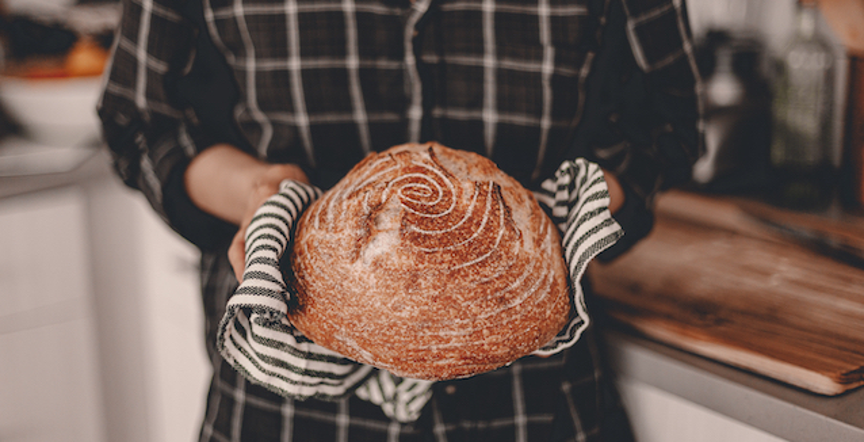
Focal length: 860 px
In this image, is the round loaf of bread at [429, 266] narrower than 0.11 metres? no
